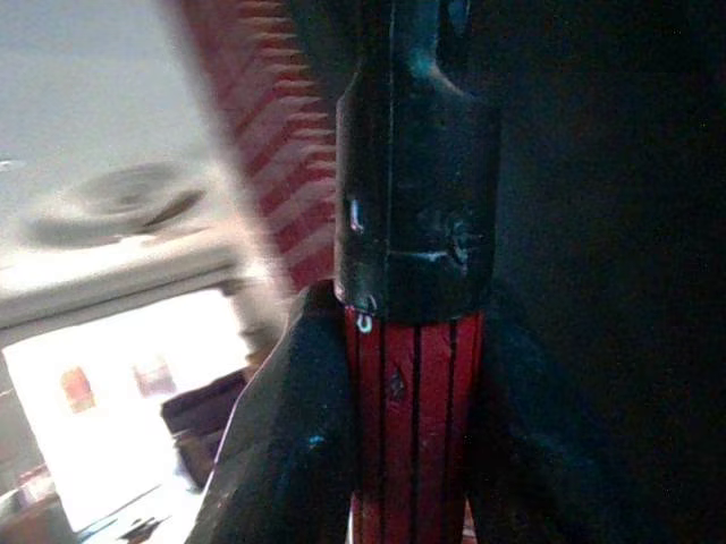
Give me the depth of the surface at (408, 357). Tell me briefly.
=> 6.3 cm.
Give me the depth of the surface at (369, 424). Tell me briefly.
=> 6.7 cm.
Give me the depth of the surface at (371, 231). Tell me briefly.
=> 6.1 cm.
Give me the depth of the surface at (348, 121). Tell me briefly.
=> 6.2 cm.
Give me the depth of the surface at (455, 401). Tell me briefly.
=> 6.6 cm.
